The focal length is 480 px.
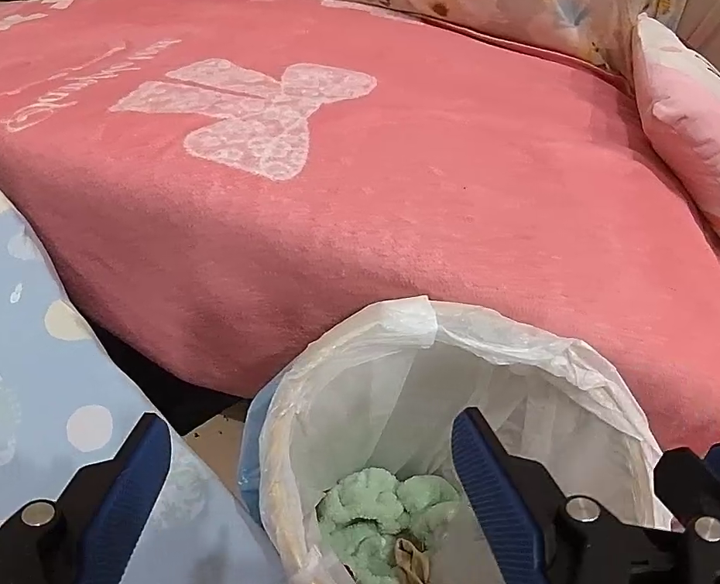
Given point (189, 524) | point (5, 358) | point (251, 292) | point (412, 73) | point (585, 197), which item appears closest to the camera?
point (189, 524)

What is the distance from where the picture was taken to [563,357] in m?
0.31

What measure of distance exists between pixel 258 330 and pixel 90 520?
0.32 meters

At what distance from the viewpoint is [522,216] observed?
0.39 m

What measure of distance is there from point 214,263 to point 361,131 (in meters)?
0.19

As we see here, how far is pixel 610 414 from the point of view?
291 mm

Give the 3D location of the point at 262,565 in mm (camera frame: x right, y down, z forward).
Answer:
(-45, 135, 203)

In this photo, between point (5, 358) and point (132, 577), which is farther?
point (5, 358)

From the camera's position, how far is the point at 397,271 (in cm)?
33.2

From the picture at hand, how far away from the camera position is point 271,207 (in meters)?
0.34

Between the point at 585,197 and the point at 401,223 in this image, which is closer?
the point at 401,223

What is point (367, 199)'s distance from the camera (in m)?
0.36

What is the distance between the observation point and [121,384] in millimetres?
256

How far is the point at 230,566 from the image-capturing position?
199 millimetres

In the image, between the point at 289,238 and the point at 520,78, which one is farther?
the point at 520,78

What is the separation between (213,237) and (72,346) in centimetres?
13.7

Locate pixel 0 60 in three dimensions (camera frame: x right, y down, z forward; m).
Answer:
(-0.489, -0.327, 0.462)

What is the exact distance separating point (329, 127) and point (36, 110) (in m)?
0.30

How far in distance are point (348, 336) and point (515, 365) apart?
0.13 m

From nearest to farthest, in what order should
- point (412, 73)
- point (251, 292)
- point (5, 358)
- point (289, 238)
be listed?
point (5, 358), point (289, 238), point (251, 292), point (412, 73)

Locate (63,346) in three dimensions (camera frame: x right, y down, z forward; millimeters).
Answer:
(-188, 36, 261)

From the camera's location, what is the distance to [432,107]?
50.7 centimetres

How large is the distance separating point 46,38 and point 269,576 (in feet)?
2.47
